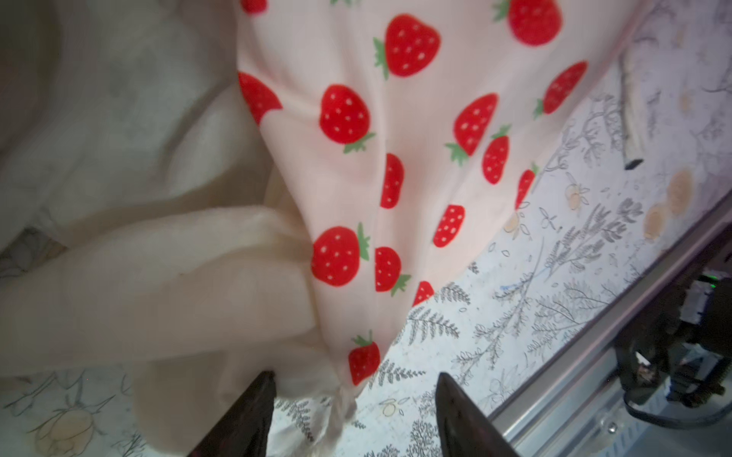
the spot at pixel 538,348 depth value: 18.1 cm
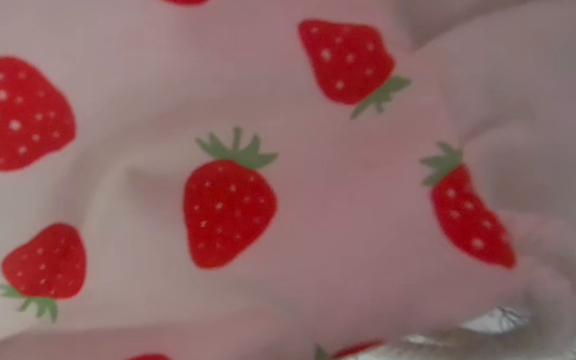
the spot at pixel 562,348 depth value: 13.4 cm
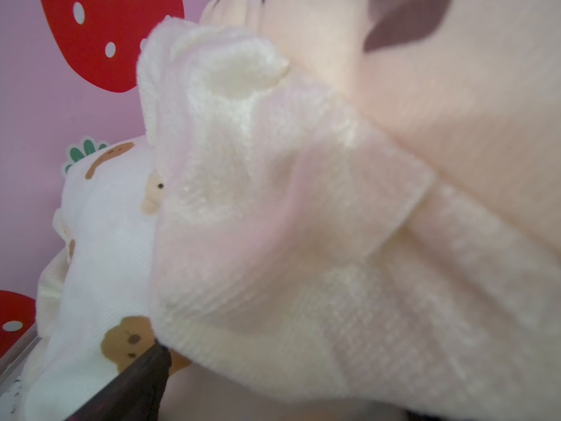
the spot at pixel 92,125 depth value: 25.1 cm
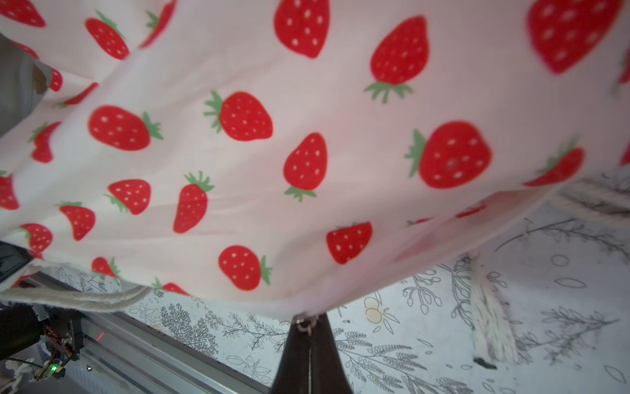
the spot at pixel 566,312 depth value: 11.9 cm
